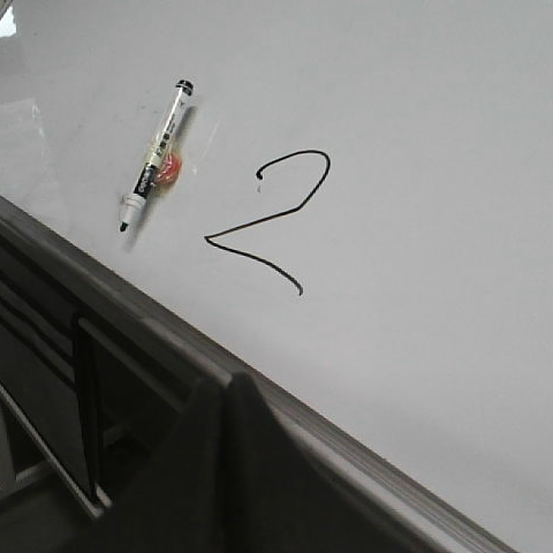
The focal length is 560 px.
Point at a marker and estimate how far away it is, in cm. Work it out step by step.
Location: (135, 201)
Edge pixels: (121, 230), (189, 82)
Size in pixels = √((189 - 121)² + (230 - 82)²) = 163 px
True size ≈ 13.7 cm
Distance from the camera = focal length · true size / size in pixels = 560 · 13.7 / 163 = 47.1 cm
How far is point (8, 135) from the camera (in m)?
0.690
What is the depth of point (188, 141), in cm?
47.7
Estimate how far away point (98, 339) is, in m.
0.552
